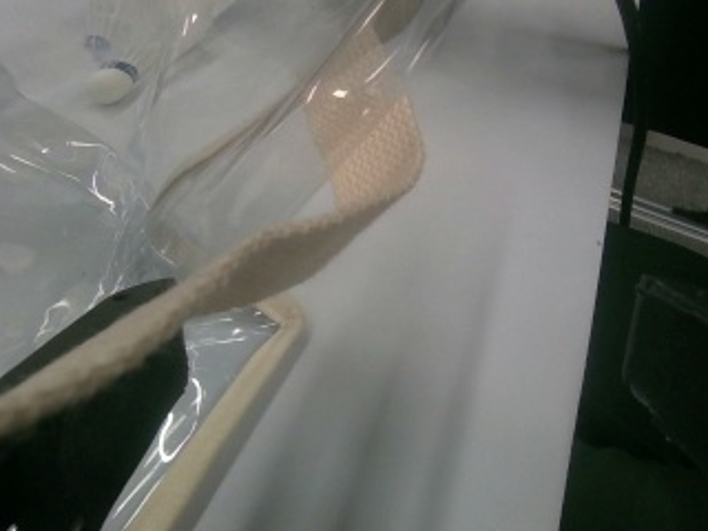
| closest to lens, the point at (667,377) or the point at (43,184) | the point at (667,377) |
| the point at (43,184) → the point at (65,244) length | 4.0 cm |
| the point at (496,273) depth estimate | 21.5 cm |
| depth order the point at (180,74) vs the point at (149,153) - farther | the point at (180,74) |
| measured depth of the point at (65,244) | 19.4 cm |
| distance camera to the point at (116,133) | 24.0 cm |
